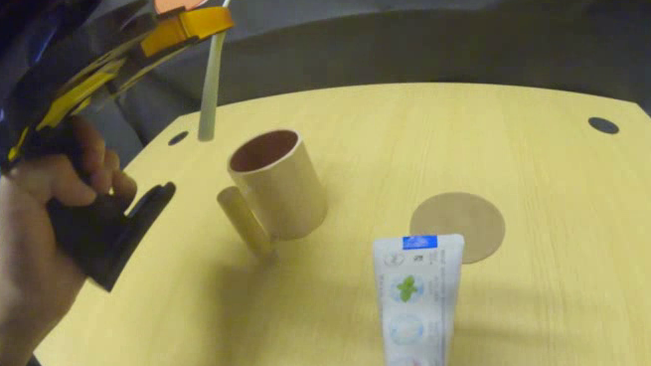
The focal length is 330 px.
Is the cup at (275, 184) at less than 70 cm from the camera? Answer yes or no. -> Yes.
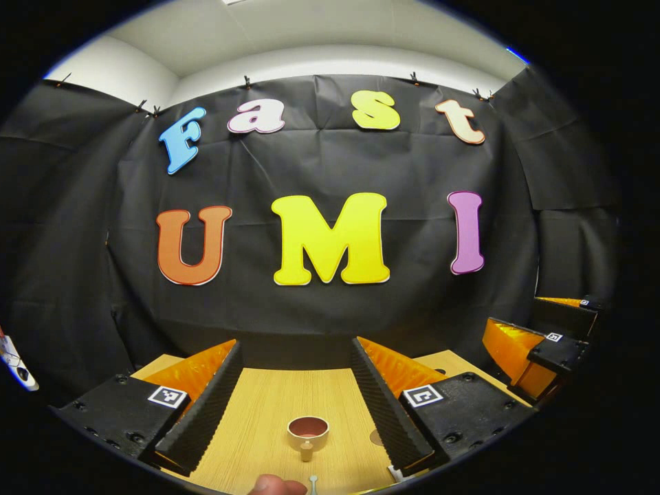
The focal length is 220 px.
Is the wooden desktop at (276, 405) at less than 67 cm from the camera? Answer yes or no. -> Yes.
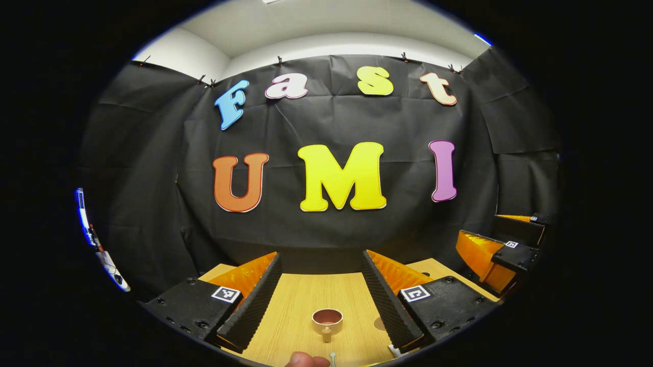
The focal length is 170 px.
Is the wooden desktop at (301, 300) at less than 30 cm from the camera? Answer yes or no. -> No.
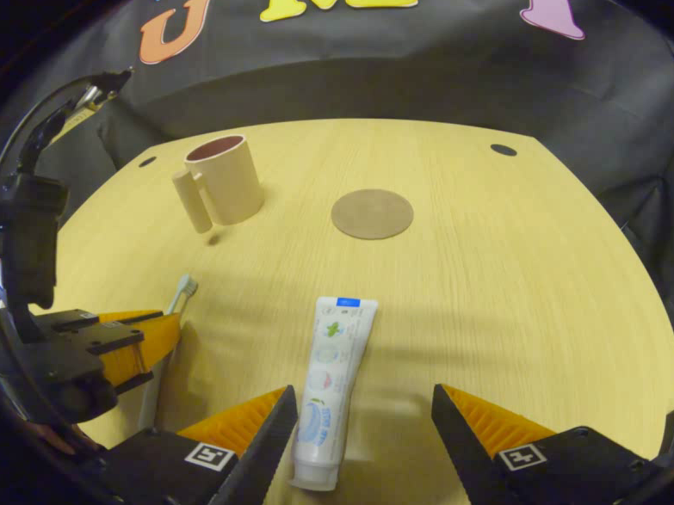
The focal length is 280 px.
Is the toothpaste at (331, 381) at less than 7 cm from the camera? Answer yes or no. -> No.
